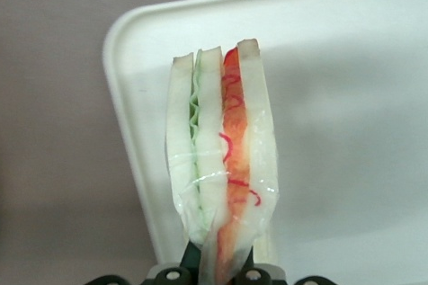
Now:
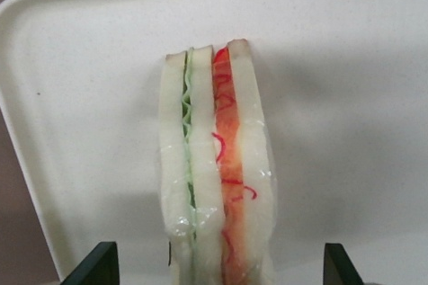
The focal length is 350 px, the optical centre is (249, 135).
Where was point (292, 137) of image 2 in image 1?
[352, 119]
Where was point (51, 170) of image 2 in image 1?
[151, 154]
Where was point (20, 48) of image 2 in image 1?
[131, 54]
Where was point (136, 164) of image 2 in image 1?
hidden
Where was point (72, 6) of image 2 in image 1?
[174, 17]
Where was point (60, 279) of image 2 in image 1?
[156, 246]
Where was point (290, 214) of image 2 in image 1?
[350, 186]
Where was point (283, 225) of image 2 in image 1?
[344, 195]
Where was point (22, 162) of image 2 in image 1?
[129, 147]
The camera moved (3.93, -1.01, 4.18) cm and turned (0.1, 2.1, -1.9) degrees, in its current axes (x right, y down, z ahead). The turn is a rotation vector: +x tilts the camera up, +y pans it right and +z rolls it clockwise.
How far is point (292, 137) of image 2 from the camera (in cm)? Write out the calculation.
Match in image 1: (352, 119)
Lens distortion: small
Corrected for the turn = (352, 119) rotated by (-0.1, -2.1, 1.9) degrees = (339, 123)
Parallax in x = 339 − 292 = 47 px
Pixels from centre = 339 − 249 = 90 px
Depth = (focal length × move right − pixels from centre × move ahead) / parallax = (350 × 3.93 − 90 × 4.18) / 47 = (1375.5 − 376.2) / 47 = 999.3 / 47 = 21.3 cm
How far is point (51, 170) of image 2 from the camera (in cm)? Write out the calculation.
Match in image 1: (151, 154)
Lens distortion: small
Corrected for the turn = (151, 154) rotated by (-0.1, -2.1, 1.9) degrees = (136, 151)
Parallax in x = 136 − 51 = 85 px
Pixels from centre = 136 − 249 = -113 px
Depth = (focal length × move right − pixels from centre × move ahead) / parallax = (350 × 3.93 − (-113) × 4.18) / 85 = (1375.5 − (-472.34)) / 85 = 1847.84 / 85 = 21.7 cm
